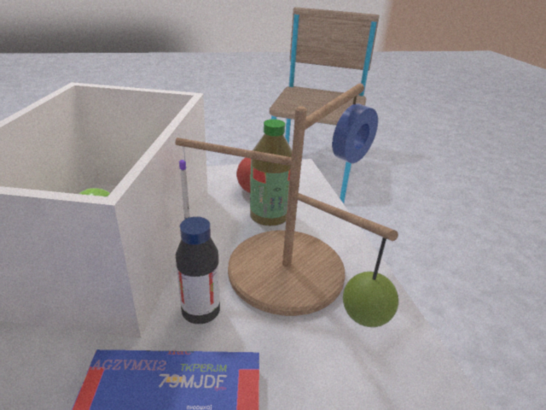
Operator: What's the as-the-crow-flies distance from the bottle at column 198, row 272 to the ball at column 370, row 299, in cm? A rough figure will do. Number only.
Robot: 18
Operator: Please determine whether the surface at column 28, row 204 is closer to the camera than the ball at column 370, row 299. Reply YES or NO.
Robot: NO
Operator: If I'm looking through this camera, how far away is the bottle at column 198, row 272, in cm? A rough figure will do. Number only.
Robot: 40
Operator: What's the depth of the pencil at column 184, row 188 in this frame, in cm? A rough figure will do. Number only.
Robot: 48
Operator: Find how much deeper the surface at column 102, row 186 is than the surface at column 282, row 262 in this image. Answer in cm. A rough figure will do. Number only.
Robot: 16
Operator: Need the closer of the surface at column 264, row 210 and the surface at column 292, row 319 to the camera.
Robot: surface at column 292, row 319
